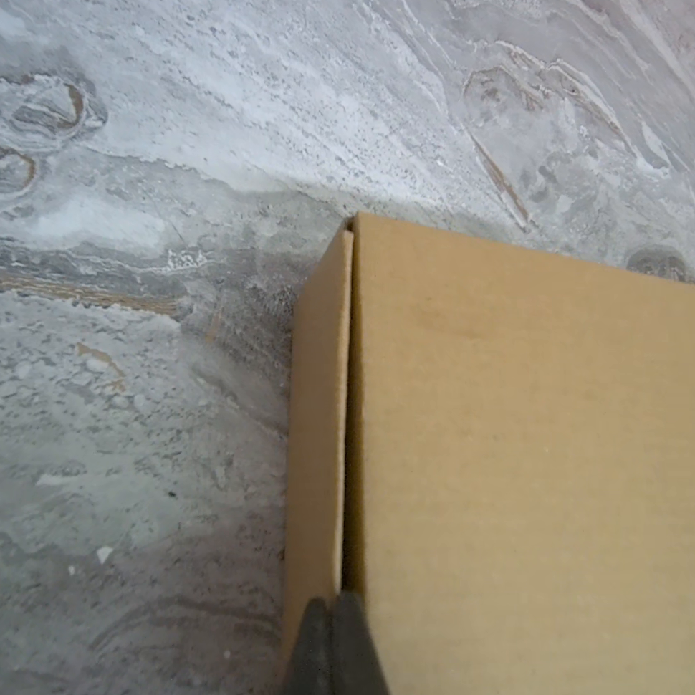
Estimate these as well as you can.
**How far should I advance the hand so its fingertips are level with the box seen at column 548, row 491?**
Still 2.9 centimeters.

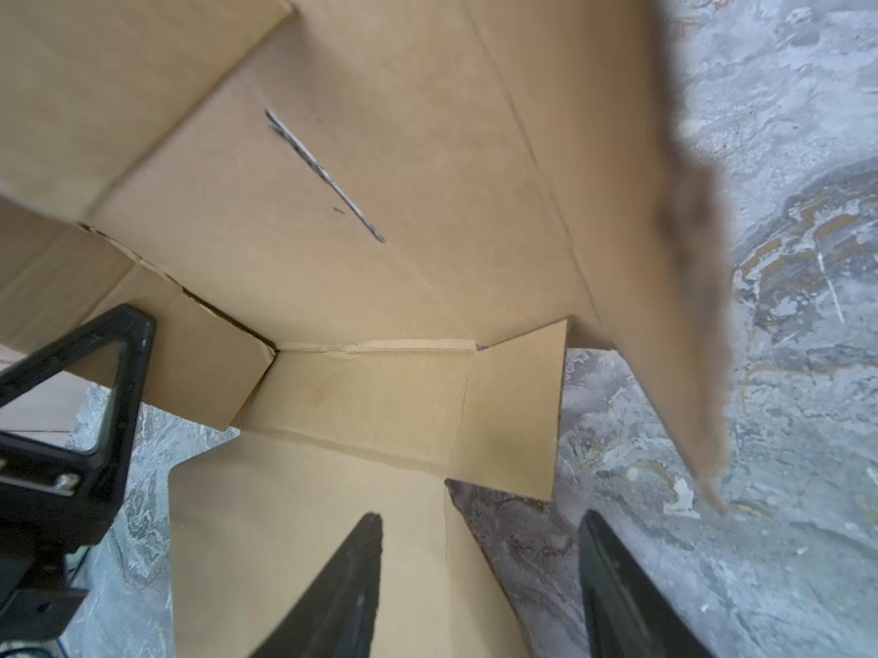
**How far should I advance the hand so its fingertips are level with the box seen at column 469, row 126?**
Still 1.2 centimeters.

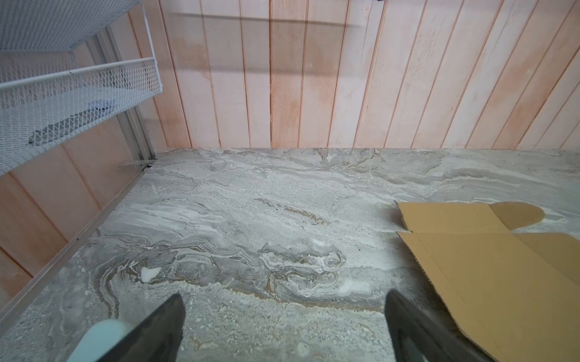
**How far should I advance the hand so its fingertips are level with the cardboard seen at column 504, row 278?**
Still 9.9 centimeters.

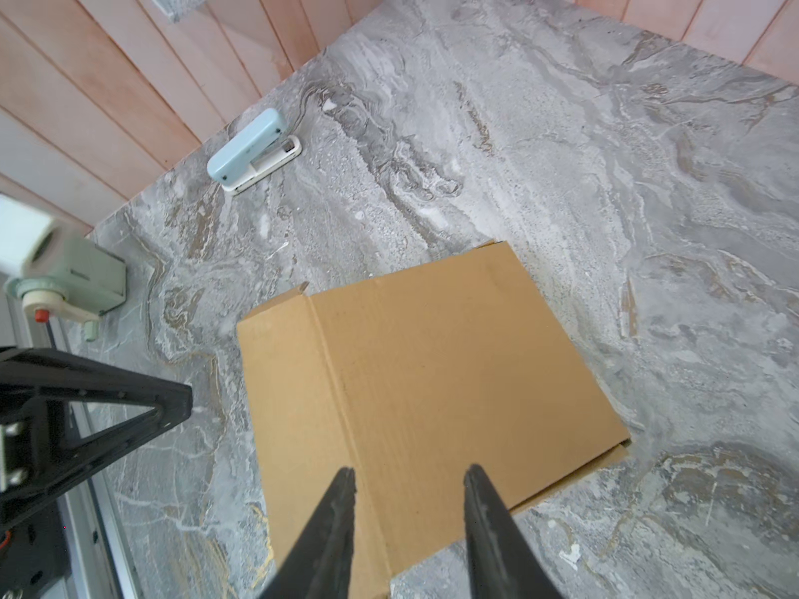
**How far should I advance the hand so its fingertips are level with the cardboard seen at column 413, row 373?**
Still 9.3 centimeters.

